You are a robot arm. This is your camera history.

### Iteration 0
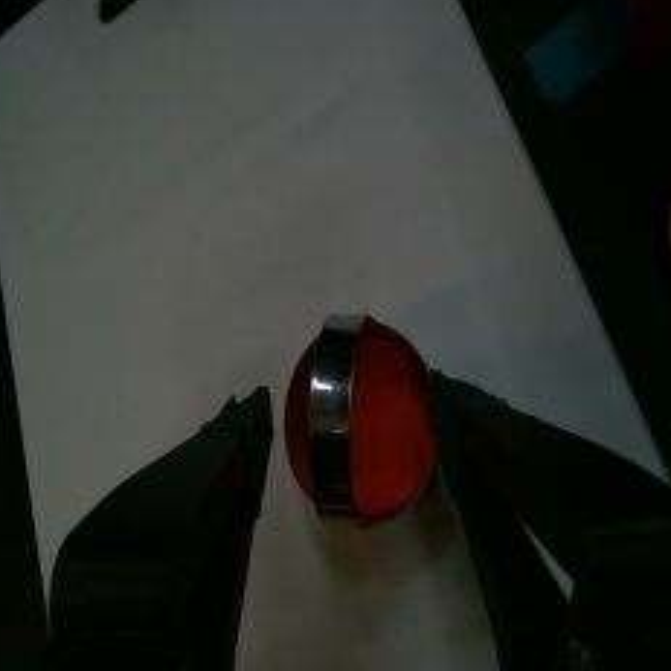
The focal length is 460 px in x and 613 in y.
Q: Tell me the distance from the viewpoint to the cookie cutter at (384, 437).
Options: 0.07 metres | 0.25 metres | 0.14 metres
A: 0.14 metres
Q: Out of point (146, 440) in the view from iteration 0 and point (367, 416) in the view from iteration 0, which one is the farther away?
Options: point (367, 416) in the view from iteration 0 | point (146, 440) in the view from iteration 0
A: point (146, 440) in the view from iteration 0

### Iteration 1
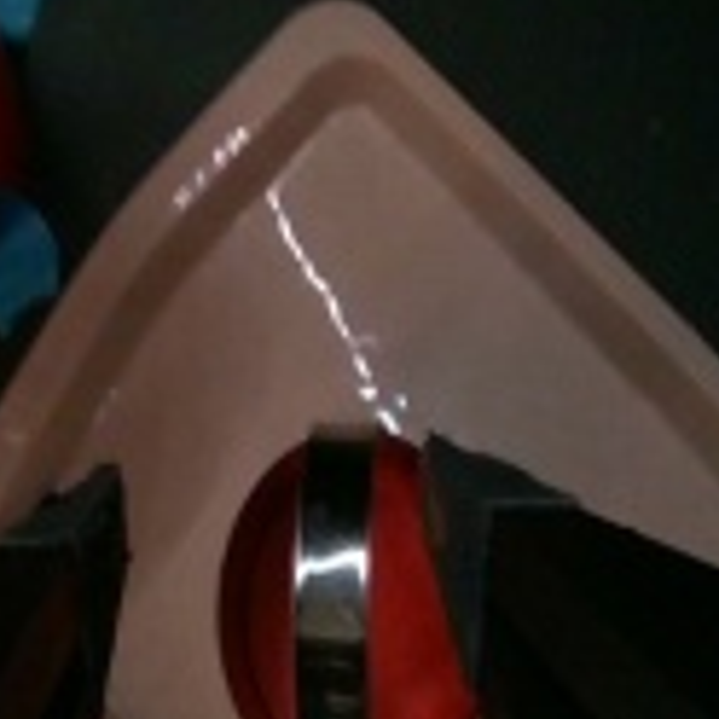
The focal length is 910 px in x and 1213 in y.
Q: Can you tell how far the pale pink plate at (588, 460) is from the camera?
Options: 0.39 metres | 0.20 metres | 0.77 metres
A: 0.20 metres
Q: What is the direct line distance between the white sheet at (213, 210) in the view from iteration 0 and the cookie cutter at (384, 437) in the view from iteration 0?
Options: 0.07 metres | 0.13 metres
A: 0.13 metres
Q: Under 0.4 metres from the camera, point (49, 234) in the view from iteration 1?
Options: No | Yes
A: Yes
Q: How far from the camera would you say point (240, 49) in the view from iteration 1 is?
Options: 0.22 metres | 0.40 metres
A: 0.22 metres
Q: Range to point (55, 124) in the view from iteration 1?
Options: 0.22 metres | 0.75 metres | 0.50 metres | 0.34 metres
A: 0.22 metres
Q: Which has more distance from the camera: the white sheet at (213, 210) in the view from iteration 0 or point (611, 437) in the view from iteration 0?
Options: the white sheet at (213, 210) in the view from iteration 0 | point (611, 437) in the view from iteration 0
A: the white sheet at (213, 210) in the view from iteration 0
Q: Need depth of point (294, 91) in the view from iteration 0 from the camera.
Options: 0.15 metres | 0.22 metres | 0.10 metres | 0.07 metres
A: 0.22 metres
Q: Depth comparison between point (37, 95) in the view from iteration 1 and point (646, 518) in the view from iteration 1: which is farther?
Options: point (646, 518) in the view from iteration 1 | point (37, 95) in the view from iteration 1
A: point (37, 95) in the view from iteration 1
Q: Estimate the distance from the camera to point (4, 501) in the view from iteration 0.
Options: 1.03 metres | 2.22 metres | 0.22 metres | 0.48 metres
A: 0.22 metres
